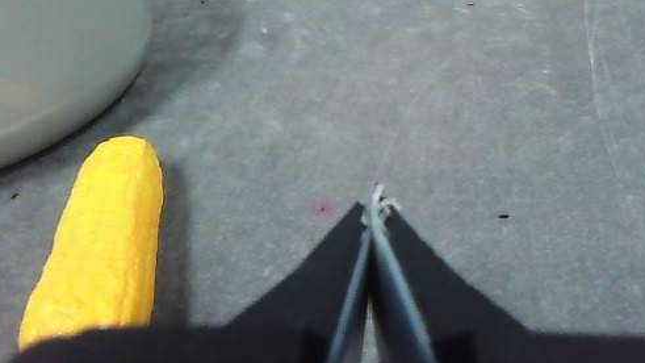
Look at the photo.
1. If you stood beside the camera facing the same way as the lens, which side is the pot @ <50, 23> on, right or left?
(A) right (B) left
(B) left
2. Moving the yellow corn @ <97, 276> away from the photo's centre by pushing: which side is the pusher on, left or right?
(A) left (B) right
(B) right
